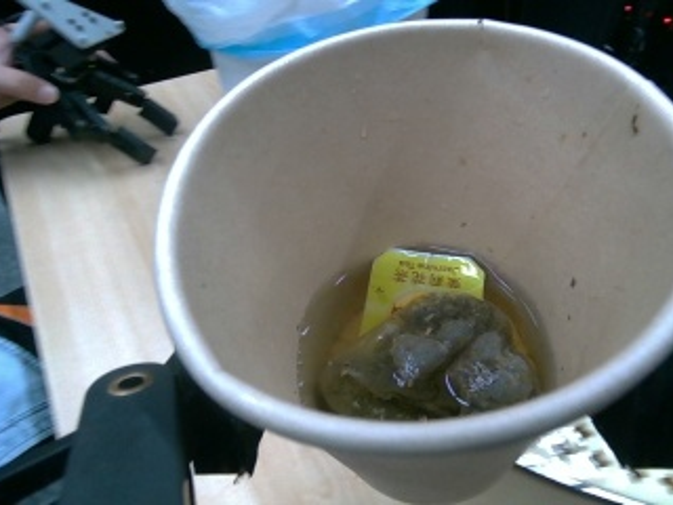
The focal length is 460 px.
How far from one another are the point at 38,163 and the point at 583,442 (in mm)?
549

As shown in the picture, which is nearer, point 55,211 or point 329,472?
point 329,472

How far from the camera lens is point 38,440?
1.121 ft

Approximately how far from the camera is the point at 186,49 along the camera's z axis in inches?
55.32

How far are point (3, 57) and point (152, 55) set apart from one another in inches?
41.65

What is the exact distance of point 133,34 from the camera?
132.6cm

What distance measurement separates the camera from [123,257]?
1.291ft

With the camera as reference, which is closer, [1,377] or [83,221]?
[1,377]

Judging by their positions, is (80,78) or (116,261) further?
(80,78)

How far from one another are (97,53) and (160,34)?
999 mm

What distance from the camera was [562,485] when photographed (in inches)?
9.40

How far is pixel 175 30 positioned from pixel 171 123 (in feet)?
3.319

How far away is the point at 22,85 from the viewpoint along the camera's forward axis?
1.403ft

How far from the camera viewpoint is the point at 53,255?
39.9 centimetres

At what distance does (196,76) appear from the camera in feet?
2.094

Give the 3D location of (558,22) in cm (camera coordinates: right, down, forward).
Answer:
(77.1, -80.1, 151.0)

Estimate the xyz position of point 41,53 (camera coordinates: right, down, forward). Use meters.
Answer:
(-0.263, -0.178, 0.434)
